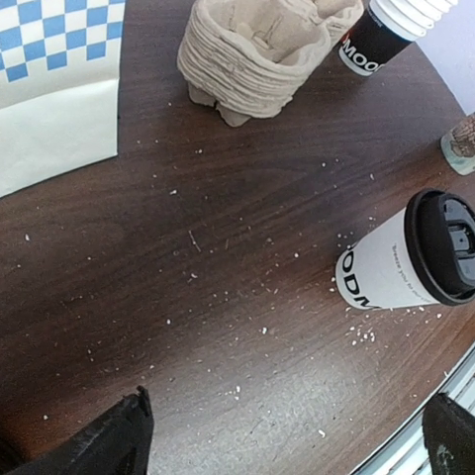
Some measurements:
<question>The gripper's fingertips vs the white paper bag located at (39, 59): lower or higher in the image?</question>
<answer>Lower.</answer>
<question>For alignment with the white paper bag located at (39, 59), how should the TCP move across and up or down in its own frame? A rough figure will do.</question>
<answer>Left: 132 millimeters, then up: 125 millimeters.</answer>
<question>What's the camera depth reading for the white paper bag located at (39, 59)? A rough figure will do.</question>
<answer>123 millimeters.</answer>
